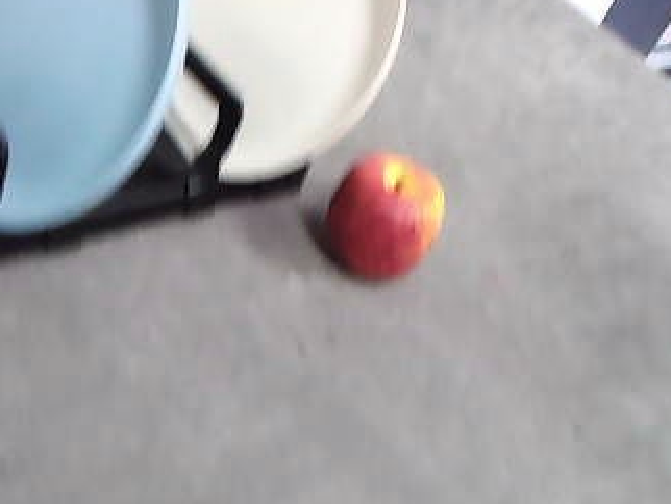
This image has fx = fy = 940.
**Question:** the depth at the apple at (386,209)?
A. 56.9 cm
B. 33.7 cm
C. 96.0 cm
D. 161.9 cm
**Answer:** A

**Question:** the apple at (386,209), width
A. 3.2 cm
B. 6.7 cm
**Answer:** B

